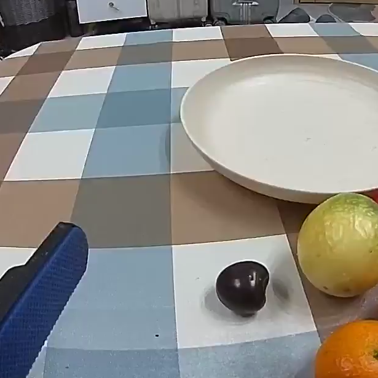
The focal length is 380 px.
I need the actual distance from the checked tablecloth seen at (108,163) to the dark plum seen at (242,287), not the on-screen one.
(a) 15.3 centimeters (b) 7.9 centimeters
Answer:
a
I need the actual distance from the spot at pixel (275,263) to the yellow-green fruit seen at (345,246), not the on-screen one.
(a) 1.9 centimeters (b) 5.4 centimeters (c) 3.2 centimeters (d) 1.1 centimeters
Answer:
b
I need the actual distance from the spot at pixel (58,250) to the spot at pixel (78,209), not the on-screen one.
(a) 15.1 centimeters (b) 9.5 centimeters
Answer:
a
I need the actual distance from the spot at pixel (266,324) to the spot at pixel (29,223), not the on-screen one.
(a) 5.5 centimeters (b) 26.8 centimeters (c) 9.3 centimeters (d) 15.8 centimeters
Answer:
d
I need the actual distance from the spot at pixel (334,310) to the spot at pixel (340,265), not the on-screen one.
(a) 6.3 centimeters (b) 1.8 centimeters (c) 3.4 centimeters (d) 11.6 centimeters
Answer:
c
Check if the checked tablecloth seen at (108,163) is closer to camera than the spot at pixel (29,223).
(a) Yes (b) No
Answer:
b
